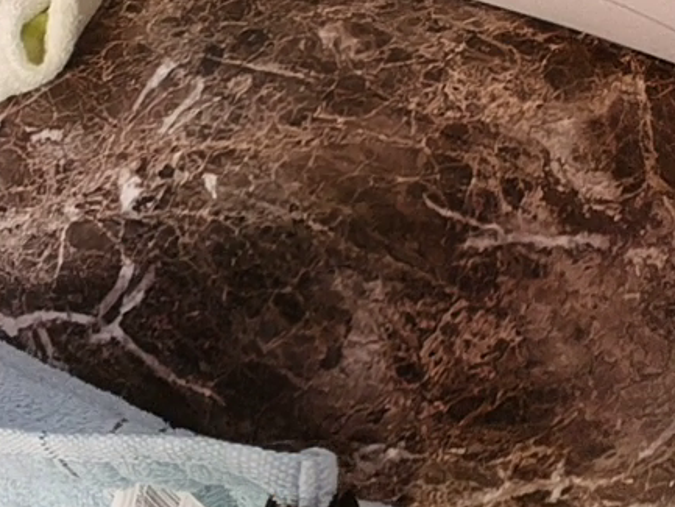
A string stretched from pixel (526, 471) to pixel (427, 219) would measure 8.4 cm.
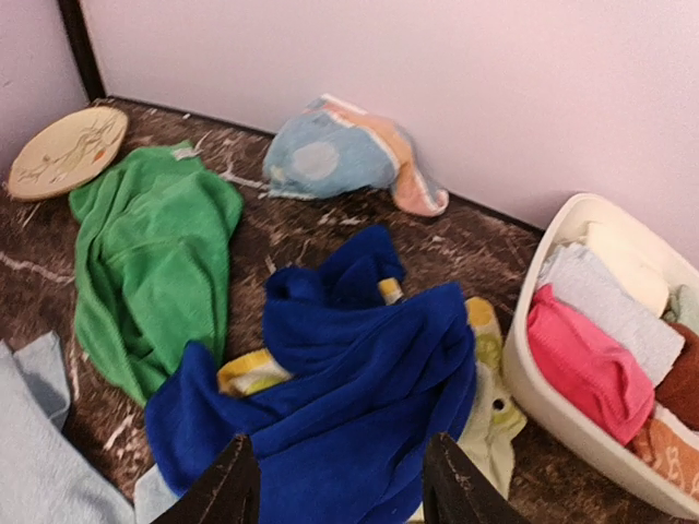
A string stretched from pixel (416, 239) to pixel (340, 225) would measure 8.3 cm.
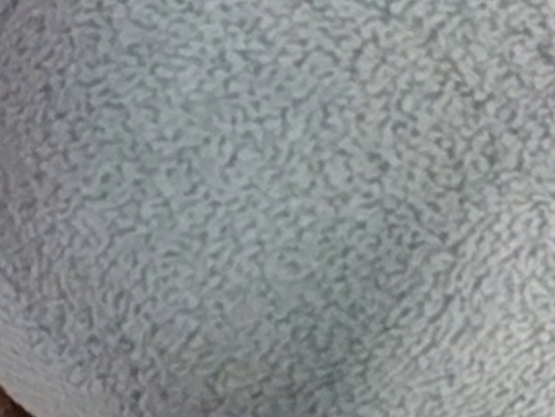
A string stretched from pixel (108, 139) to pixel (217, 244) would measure 2.0 cm.
